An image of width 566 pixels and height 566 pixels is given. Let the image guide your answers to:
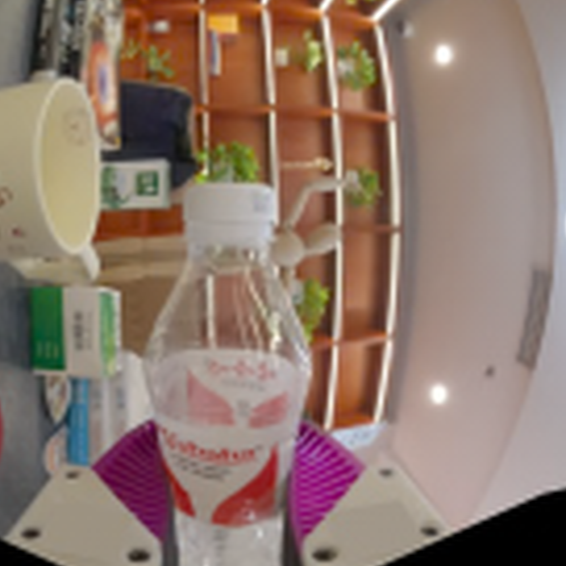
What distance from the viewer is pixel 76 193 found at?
0.177 metres

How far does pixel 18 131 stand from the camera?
10.0cm

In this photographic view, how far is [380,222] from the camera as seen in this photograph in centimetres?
261.8

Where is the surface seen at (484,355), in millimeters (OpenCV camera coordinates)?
(1220, 432, 1887)

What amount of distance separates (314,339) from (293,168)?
1191 mm

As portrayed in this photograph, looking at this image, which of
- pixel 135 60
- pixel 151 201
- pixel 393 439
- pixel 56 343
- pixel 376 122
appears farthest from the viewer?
pixel 393 439

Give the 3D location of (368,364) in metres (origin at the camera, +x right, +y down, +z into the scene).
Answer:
(0.702, 0.649, 2.843)

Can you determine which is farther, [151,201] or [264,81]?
[264,81]

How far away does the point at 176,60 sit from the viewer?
83.10 inches

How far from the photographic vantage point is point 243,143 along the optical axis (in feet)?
7.580

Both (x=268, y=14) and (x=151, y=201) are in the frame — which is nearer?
(x=151, y=201)

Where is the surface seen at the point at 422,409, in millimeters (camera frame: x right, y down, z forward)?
(1083, 948, 2492)

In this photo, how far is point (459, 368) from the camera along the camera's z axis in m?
2.108

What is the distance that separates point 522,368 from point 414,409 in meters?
1.177

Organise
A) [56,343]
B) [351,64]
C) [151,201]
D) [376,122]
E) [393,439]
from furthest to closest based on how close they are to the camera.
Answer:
[393,439] → [376,122] → [351,64] → [151,201] → [56,343]

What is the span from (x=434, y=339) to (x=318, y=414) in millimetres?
1097

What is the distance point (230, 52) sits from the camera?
2.166 meters

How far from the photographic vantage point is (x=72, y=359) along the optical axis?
281 millimetres

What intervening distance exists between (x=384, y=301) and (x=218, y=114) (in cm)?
179.2

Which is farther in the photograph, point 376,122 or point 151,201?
point 376,122

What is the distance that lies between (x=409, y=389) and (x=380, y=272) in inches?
36.97

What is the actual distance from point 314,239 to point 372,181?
2.123m

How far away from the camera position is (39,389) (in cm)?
28.6
